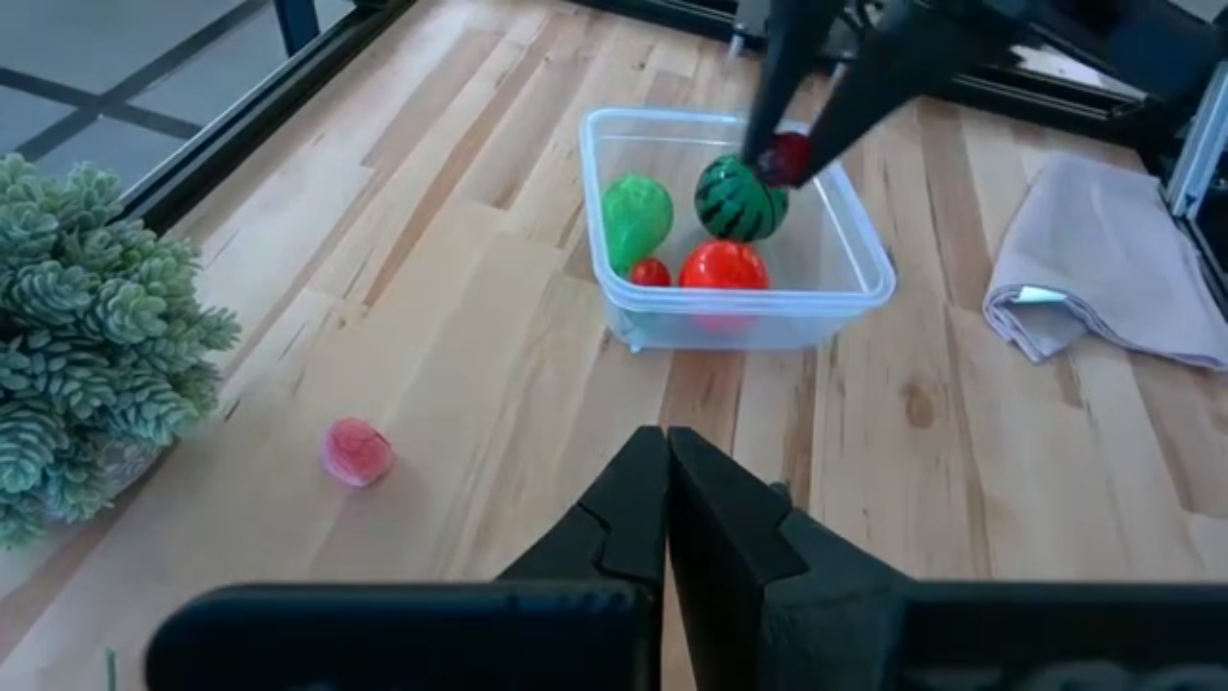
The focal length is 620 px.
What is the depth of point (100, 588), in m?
0.255
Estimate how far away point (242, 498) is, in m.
0.285
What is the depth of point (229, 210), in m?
0.393
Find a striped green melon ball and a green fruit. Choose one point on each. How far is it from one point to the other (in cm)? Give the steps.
Striped green melon ball: at (739, 198), depth ≈ 39.0 cm
Green fruit: at (637, 208), depth ≈ 37.1 cm
Gap in the image plane ≈ 6.5 cm
Depth gap = 39.0 − 37.1 = 1.9 cm
Total distance = √(gap in the image plane² + depth gap²) = √(6.5² + 1.9²) = 6.8 cm
